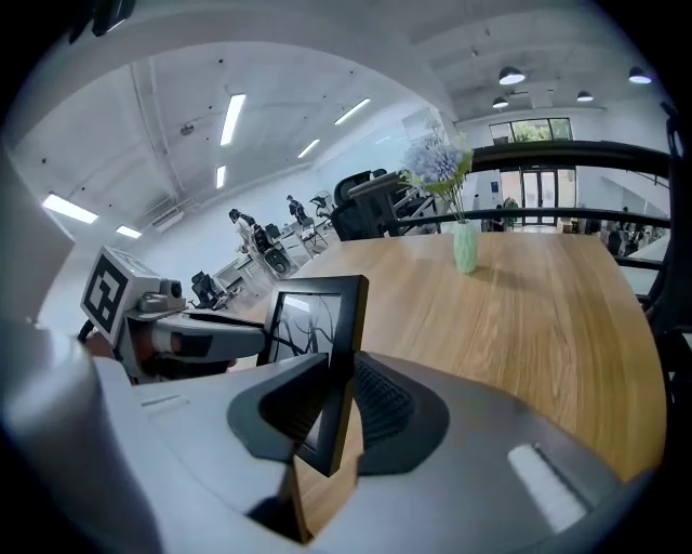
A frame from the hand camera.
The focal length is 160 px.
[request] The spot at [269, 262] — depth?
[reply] approximately 94.0 inches
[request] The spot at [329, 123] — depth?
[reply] approximately 149.3 inches
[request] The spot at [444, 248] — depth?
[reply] approximately 18.6 inches
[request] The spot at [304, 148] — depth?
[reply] approximately 178.9 inches
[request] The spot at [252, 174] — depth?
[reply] approximately 175.2 inches
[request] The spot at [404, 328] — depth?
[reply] approximately 12.3 inches
